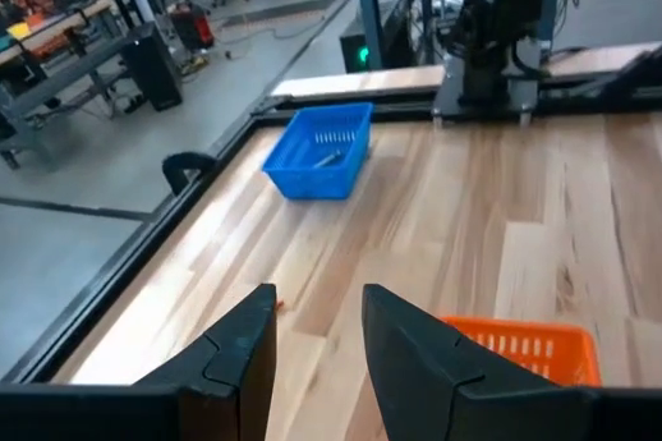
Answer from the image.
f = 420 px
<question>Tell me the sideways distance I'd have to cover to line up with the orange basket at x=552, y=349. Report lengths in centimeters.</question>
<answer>right: 16.5</answer>
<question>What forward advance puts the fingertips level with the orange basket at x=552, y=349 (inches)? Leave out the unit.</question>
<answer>5.2</answer>
